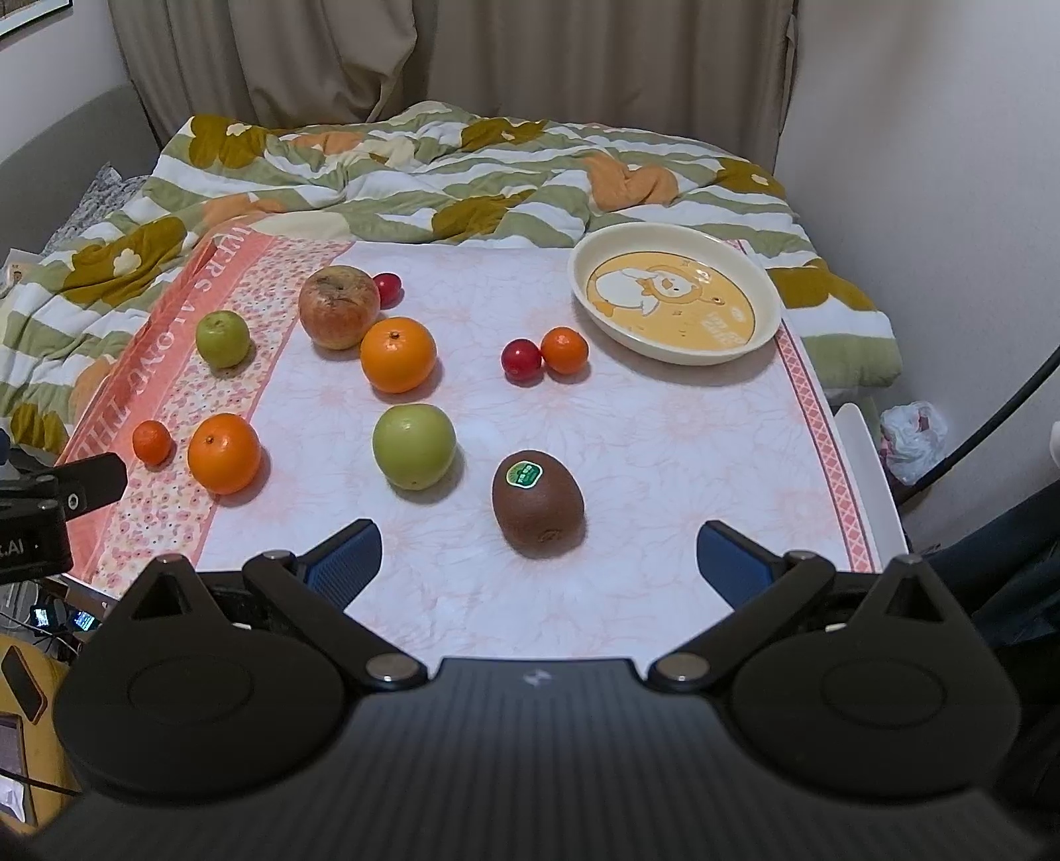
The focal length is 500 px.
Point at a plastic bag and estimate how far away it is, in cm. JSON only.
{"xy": [915, 434], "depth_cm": 68.4}
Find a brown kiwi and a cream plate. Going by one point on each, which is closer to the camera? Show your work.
Brown kiwi: at (538, 502), depth ~ 27.7 cm
Cream plate: at (676, 302), depth ~ 44.7 cm
Compare the depths: 27.7 < 44.7
Closer to the camera: brown kiwi
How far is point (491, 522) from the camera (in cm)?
30.9
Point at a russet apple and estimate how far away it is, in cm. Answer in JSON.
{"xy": [340, 306], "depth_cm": 36.4}
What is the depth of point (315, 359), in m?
0.40
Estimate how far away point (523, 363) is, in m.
0.37
